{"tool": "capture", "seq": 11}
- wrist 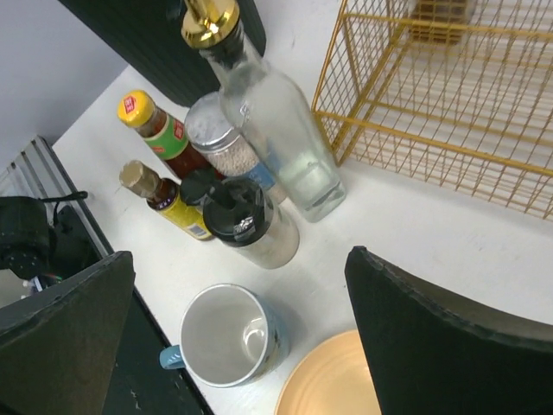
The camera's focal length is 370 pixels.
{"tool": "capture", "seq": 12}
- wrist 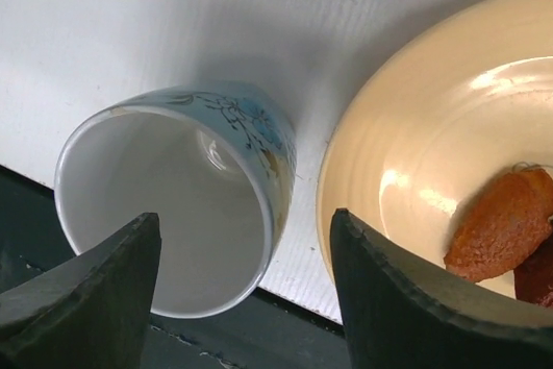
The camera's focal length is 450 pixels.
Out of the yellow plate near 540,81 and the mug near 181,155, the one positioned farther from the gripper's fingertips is the yellow plate.
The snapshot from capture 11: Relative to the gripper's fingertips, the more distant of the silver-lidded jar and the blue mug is the blue mug.
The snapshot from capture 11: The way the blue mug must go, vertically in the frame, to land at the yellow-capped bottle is up.
